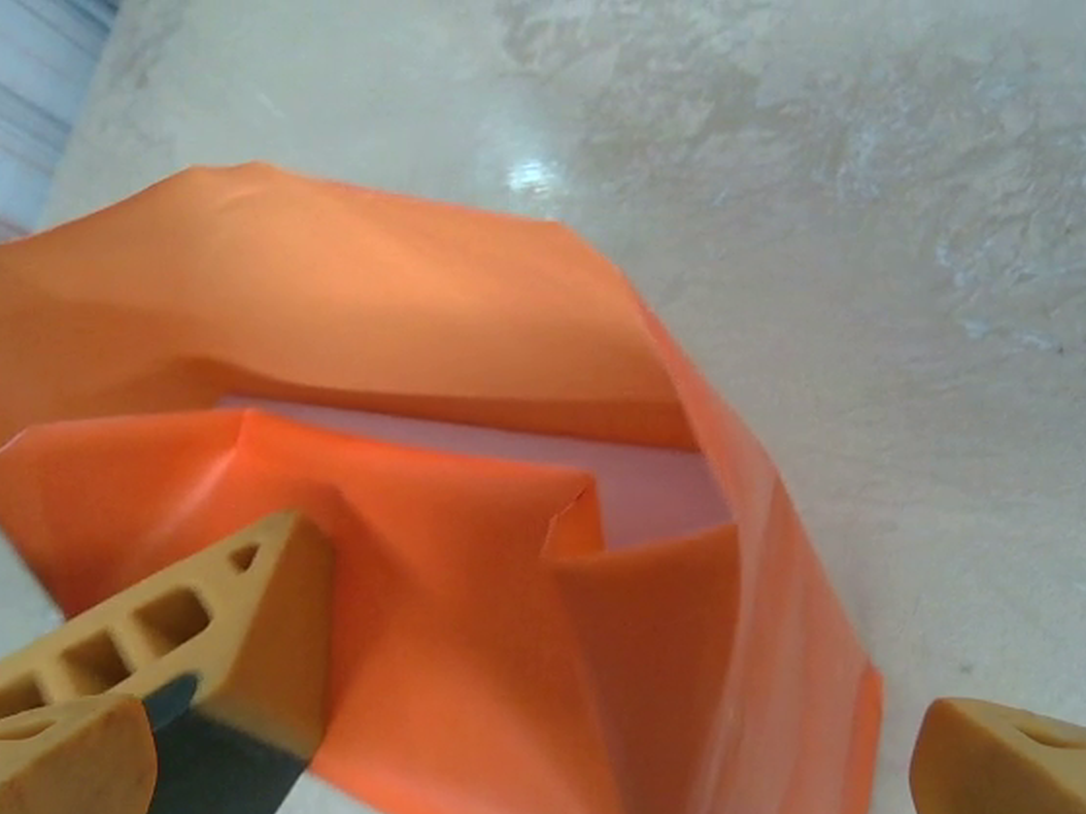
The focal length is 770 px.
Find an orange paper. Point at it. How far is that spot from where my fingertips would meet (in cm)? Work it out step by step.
Where the fingertips would meet: at (531, 733), depth ≈ 9.4 cm
Orange paper: at (138, 354), depth ≈ 15.3 cm
Forward = object depth - fingertip depth = 15.3 - 9.4 = 5.9 cm
Right of the fingertips ≈ -7.8 cm
Down from the fingertips ≈ -5.5 cm
Straight-line distance = √(forward² + right² + down²) = √(5.9² + (-7.8)² + (-5.5)²) = 11.2 cm
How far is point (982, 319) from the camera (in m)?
0.242
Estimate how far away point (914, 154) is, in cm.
26.7
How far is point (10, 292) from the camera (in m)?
0.151
